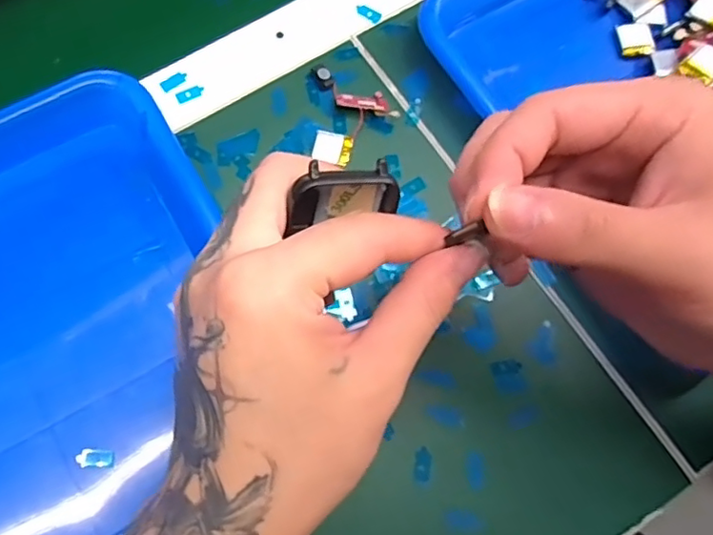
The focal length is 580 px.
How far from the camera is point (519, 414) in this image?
312 millimetres

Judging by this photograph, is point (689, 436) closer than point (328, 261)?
No

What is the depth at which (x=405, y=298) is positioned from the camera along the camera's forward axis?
0.622 feet

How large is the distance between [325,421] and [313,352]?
2.1 centimetres

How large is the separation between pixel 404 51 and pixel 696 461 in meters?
0.268

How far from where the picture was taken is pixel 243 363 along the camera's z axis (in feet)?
0.503

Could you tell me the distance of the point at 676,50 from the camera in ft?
1.226

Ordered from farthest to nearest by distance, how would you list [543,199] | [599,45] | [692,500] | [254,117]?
1. [692,500]
2. [599,45]
3. [254,117]
4. [543,199]

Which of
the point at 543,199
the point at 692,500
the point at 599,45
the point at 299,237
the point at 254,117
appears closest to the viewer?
the point at 299,237

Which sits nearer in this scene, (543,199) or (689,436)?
(543,199)

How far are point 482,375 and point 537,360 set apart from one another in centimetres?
3.0

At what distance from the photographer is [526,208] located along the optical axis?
0.594ft

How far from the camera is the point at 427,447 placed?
300 millimetres

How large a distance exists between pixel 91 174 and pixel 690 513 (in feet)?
2.207

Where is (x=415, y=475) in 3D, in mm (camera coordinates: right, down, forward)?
(26, 103, 295)

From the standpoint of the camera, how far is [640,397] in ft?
1.068

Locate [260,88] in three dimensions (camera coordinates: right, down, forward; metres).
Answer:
(-0.059, -0.106, 0.337)

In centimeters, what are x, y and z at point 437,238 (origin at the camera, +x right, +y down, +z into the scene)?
(2.4, -0.9, 19.5)

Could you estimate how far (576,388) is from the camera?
0.325m

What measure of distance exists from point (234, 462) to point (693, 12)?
0.377 metres

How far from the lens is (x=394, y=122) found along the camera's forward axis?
348mm

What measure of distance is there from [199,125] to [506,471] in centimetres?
24.6
